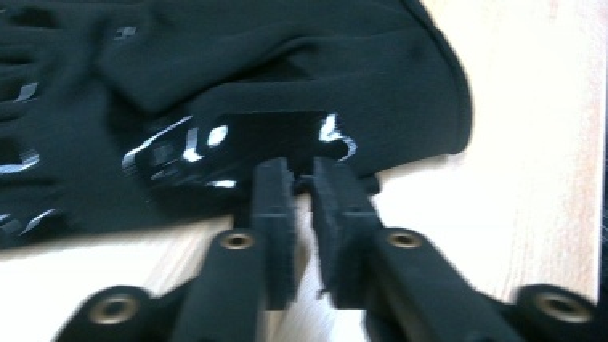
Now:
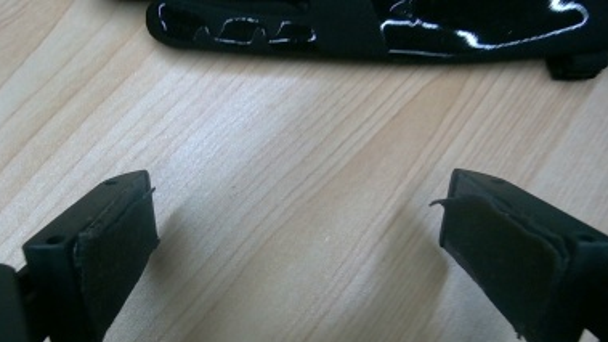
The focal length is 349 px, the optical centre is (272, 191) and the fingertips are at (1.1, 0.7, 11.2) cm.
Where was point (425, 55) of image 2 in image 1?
[211, 206]
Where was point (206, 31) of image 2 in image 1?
out of view
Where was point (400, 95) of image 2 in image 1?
[194, 249]
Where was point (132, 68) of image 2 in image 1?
out of view
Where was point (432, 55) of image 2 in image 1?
[217, 205]
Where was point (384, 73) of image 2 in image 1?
[171, 233]
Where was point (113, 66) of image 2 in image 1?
out of view
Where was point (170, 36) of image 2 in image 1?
out of view
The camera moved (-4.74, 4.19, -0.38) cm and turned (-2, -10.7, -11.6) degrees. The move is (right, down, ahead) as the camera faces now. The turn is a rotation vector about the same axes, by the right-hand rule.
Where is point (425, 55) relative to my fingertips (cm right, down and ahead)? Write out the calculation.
Match in image 1: (211, 206)
Lens distortion: small
Corrected for the turn = (211, 206) rotated by (2, 10.7, 11.6) degrees = (276, 188)
Disparity in x = 276 - 425 = -149 px
Pixels from centre = 276 - 272 = 4 px
Depth = (focal length * move right - pixels from centre * move ahead) / disparity = (349 * (-4.74) - 4 * (-0.38)) / (-149) = (-1654.26 - (-1.52)) / (-149) = -1652.74 / (-149) = 11.1 cm
Right of the camera = (x - centre x) * depth / focal length = (425 - 272) * 11.1 / 349 = 4.9 cm
Down from the camera = (y - centre y) * depth / focal length = (55 - 191) * 11.1 / 349 = -4.3 cm
Offset = (right, down, depth) - fingertips = (4.9, -4.3, 11.1) - (1.1, 0.7, 11.2) = (3.8, -5.0, -0.1) cm
If I closed now, would that point be between the fingertips? no
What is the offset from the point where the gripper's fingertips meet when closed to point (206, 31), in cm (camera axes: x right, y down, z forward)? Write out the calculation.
Match in image 1: out of view, so can't triangulate
Depth: about 11.8 cm
Right of the camera = (x - centre x) * depth / focal length = (206 - 272) * 11.8 / 349 = -2.2 cm
Down from the camera = (y - centre y) * depth / focal length = (31 - 191) * 11.8 / 349 = -5.4 cm
Offset = (right, down, depth) - fingertips = (-2.2, -5.4, 11.8) - (1.1, 0.7, 11.2) = (-3.3, -6.1, 0.6) cm
If I closed now, would that point be between the fingertips? no
